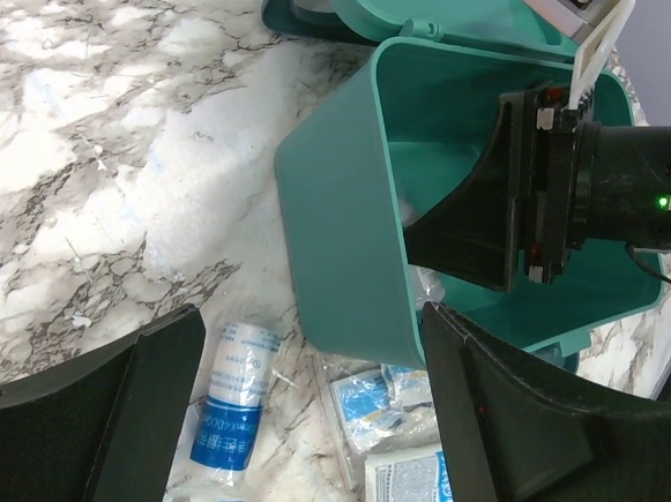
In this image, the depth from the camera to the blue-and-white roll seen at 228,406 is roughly 23.7 centimeters.
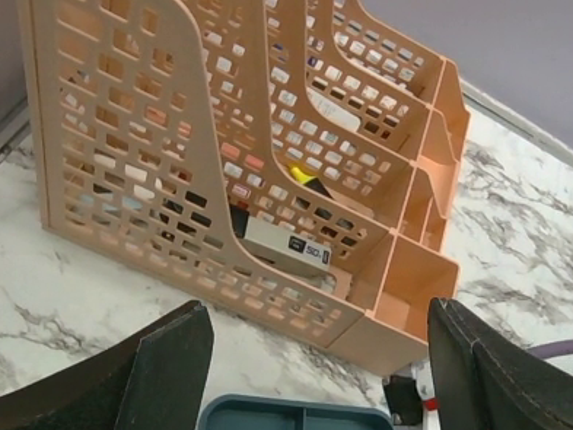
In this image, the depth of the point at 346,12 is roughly 60.3 centimeters.
